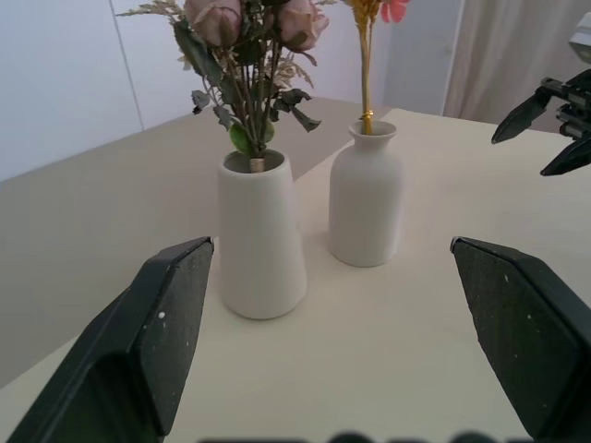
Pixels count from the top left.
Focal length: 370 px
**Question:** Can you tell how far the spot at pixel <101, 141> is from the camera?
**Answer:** 0.660 meters, roughly.

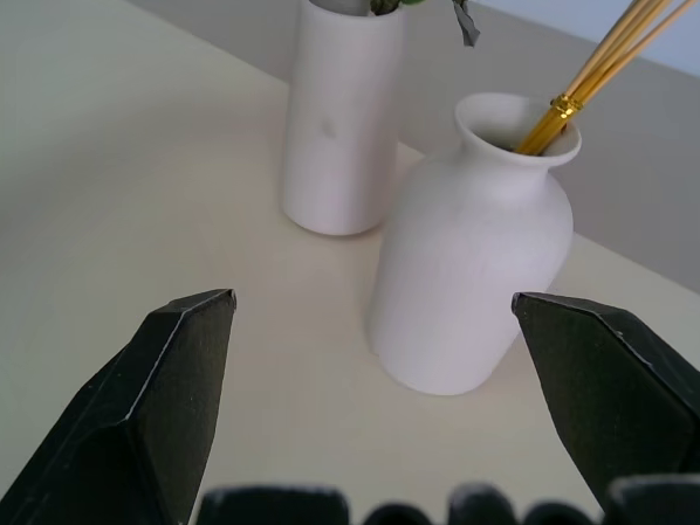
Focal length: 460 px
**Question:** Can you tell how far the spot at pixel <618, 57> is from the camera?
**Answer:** 0.159 meters, roughly.

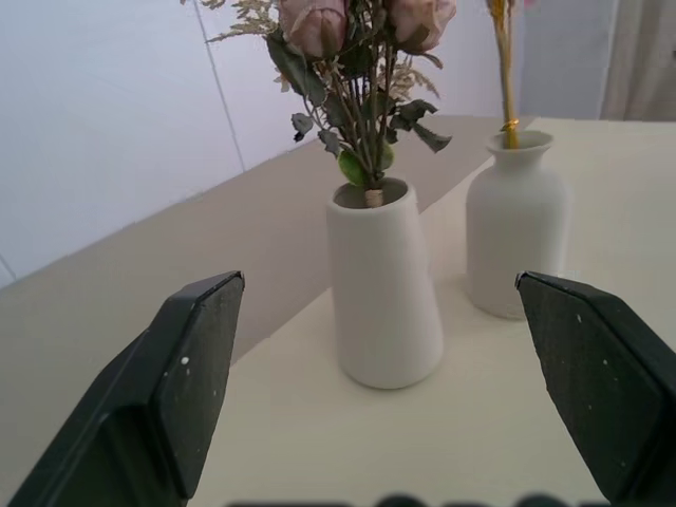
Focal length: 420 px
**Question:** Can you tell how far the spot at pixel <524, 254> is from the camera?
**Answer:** 0.308 meters, roughly.

